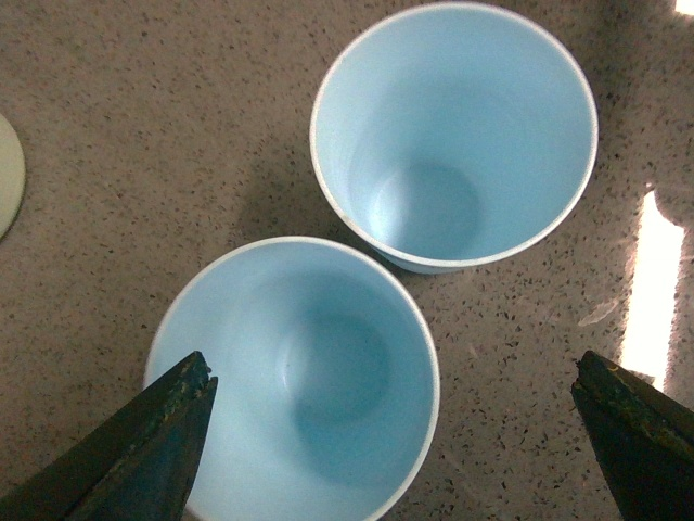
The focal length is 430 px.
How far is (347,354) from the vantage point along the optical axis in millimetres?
192

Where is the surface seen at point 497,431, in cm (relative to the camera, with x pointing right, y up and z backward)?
(6.3, -6.9, -18.2)

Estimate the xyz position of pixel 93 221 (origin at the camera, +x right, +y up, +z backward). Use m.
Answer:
(-0.128, 0.023, -0.217)

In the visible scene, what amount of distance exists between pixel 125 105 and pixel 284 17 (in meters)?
0.095

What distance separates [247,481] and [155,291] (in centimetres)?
11.2

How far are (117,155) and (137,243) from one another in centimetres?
4.9

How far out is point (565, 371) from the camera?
0.600ft

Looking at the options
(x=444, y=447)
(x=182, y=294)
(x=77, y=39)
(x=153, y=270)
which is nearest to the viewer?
(x=182, y=294)

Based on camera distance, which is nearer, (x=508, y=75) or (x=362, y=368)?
(x=508, y=75)

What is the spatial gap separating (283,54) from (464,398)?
0.617 ft

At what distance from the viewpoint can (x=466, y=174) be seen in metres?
0.191

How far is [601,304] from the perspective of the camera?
18.6 cm

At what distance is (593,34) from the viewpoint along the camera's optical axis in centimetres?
20.7

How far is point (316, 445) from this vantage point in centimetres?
17.1

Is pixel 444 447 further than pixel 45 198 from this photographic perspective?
No

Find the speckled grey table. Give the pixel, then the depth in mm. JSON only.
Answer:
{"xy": [131, 142], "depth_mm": 222}

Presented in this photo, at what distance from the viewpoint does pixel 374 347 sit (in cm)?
19.1

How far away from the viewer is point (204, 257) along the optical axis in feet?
0.682
